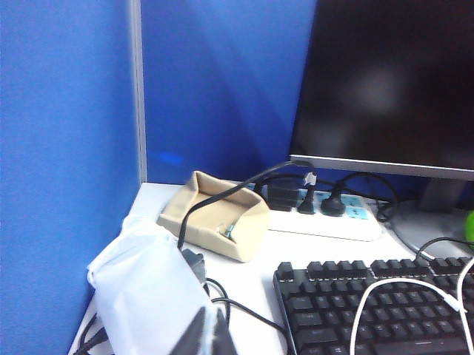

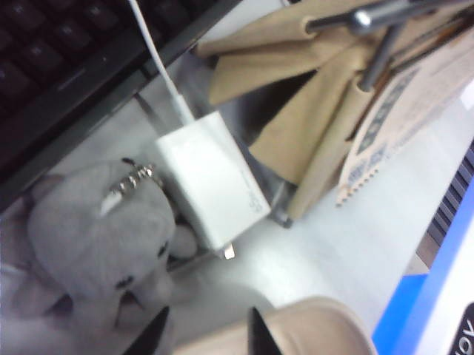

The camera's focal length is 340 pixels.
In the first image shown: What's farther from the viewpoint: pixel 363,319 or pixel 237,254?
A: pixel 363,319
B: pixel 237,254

B

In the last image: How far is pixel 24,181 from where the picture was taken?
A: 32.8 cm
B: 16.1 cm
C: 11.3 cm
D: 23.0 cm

B

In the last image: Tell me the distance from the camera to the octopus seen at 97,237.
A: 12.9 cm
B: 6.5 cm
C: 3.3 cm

A

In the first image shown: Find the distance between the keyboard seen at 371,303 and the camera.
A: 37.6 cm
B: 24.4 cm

A

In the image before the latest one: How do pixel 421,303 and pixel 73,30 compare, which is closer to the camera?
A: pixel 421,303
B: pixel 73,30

B

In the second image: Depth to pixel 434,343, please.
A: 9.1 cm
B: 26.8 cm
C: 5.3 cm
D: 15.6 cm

B

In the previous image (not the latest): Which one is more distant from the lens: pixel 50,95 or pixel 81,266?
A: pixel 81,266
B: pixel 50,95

A

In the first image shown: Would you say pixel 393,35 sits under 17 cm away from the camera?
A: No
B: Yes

A

